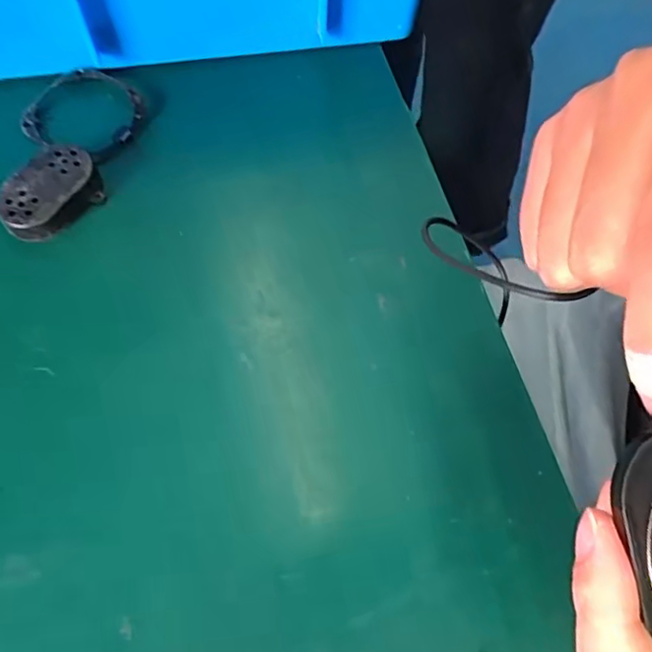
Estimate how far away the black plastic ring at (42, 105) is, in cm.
34.0
